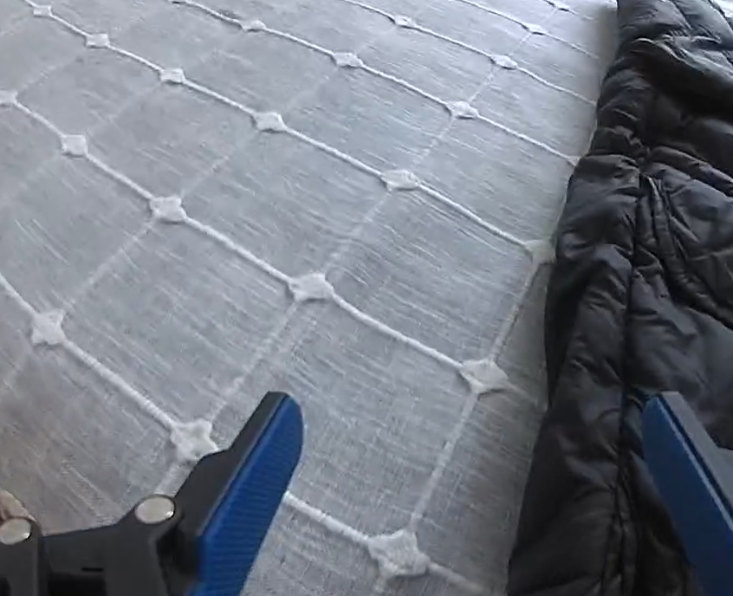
If I'm looking through this camera, how far away is the surface at (194, 450)? Give it in centimeters. Leave out the unit.
15.5
the surface at (380, 359) vs the surface at (547, 229), which is further away
surface at (547, 229)
If I'm looking through this camera, how far away is the surface at (608, 249)? Give it in centimeters. Leave out the unit.
19.9
